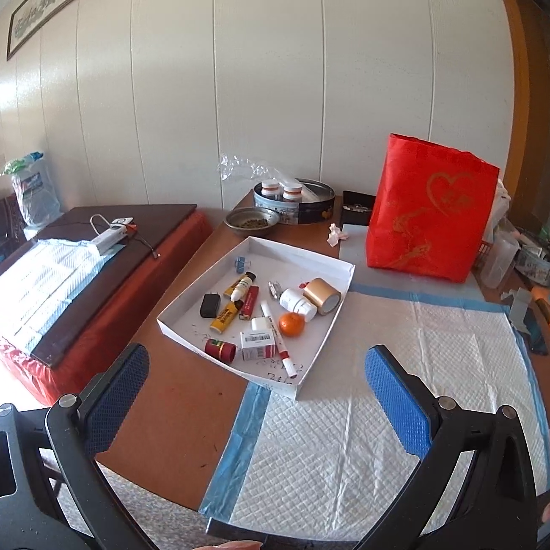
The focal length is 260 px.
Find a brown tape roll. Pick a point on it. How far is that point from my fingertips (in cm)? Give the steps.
Where the fingertips would meet: pixel (256, 345), depth ≈ 13.1 cm
Brown tape roll: pixel (319, 292), depth ≈ 43.3 cm
Ahead = object depth - fingertip depth = 43.3 - 13.1 = 30.2 cm
Right of the fingertips ≈ 10.6 cm
Down from the fingertips ≈ -0.8 cm
Straight-line distance = √(ahead² + right² + down²) = √(30.2² + 10.6² + (-0.8)²) = 32.0 cm
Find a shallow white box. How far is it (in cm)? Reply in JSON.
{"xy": [286, 264], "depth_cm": 57.8}
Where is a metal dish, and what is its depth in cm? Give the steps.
Position in the image: (237, 216)
Edges: (225, 223), (279, 220)
Apparent size = √((279 - 225)² + (223 - 220)²) = 54 px
Real size ≈ 14.5 cm
Distance from the camera = focal length · real size / apparent size = 260 · 14.5 / 54 = 69.8 cm
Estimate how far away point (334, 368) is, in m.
0.365
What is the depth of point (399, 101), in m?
0.639
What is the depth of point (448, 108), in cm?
58.1
